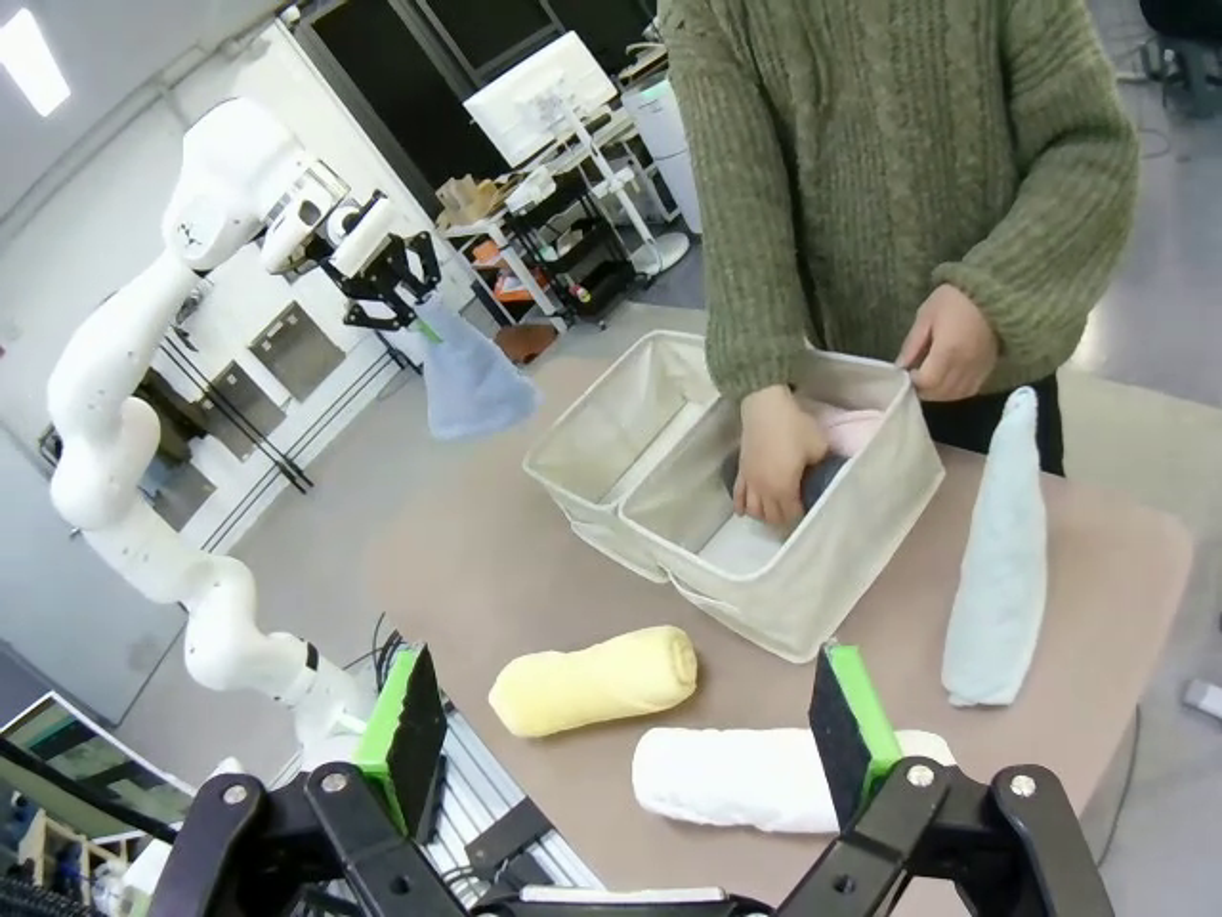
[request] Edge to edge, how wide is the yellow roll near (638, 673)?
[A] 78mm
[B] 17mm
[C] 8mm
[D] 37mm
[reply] A
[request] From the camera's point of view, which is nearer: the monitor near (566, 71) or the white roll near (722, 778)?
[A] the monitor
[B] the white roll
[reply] B
